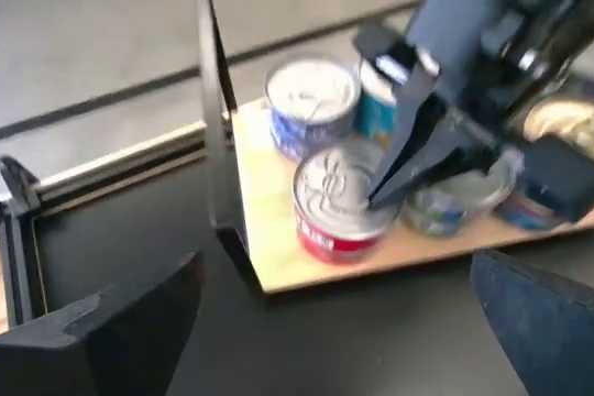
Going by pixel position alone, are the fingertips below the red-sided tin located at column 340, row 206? yes
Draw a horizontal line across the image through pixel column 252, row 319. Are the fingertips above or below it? above
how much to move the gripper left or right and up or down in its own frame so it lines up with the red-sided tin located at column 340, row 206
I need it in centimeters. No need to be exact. 1 cm to the right, 4 cm down
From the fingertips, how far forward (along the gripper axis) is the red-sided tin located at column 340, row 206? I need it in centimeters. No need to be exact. 15 cm
